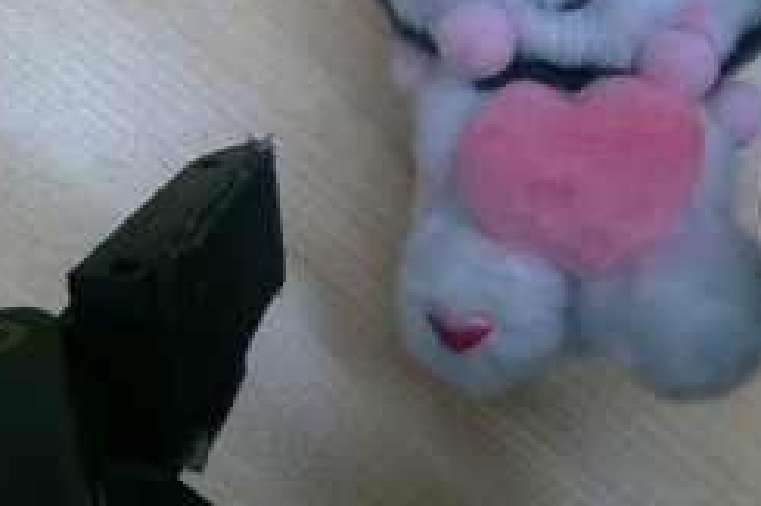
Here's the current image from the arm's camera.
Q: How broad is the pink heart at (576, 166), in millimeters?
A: 28 mm
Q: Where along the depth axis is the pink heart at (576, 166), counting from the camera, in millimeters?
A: 82 mm
